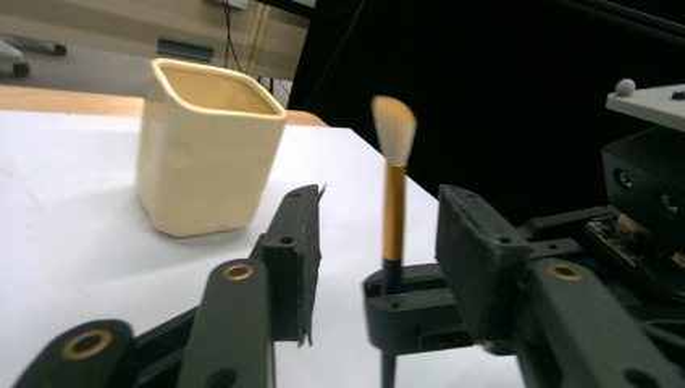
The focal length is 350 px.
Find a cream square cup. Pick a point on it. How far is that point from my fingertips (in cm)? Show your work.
Where the fingertips would meet: at (374, 214), depth ~ 11.2 cm
Cream square cup: at (212, 123), depth ~ 21.1 cm
Ahead = object depth - fingertip depth = 21.1 - 11.2 = 9.9 cm
Right of the fingertips ~ -8.9 cm
Down from the fingertips ~ -4.9 cm
Total distance = sqrt(ahead**2 + right**2 + down**2) = sqrt(9.9**2 + (-8.9)**2 + (-4.9)**2) = 14.2 cm
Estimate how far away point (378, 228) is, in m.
0.381
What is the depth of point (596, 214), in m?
0.159
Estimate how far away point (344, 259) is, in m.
0.316
